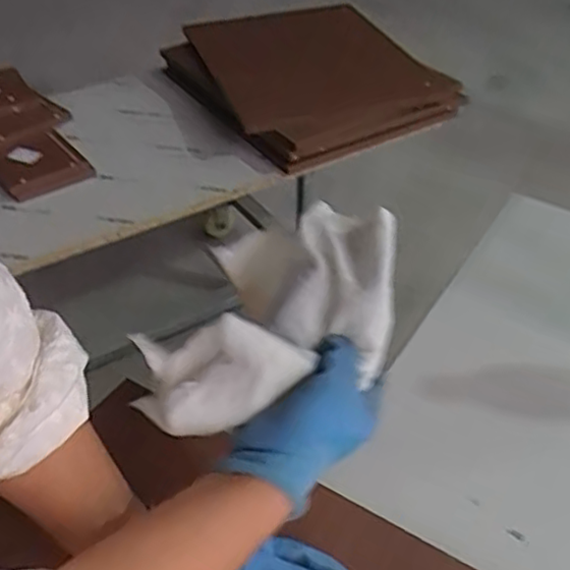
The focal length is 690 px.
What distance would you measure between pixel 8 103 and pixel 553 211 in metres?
1.252

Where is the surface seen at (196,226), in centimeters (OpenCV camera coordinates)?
(-27.2, -17.9, 213.8)

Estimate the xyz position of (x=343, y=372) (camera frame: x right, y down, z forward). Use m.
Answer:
(0.038, 0.056, 0.443)

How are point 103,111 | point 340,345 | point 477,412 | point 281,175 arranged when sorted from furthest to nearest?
point 103,111
point 281,175
point 477,412
point 340,345

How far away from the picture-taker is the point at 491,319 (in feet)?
2.347

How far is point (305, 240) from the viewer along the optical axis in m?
0.527

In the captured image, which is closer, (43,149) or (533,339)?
(533,339)

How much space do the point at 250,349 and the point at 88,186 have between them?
1.101 m

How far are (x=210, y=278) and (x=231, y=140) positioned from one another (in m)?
0.608

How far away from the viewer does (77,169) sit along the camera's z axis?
146.8 centimetres

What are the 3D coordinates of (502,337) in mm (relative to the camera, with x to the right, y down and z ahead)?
(219, 53, 699)

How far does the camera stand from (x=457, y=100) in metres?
1.602

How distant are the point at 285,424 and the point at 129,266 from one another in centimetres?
182.8

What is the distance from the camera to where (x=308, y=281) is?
50.2 centimetres

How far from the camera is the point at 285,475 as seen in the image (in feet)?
1.320

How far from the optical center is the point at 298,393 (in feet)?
1.425

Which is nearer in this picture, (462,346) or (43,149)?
(462,346)

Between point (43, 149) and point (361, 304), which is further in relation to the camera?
point (43, 149)

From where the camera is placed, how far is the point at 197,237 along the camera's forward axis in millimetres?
2120

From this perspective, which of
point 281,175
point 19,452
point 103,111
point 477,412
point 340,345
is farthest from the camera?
point 103,111

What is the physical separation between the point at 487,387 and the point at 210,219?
1545 millimetres

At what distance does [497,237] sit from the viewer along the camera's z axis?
2.757 ft

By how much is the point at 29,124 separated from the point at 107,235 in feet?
1.434
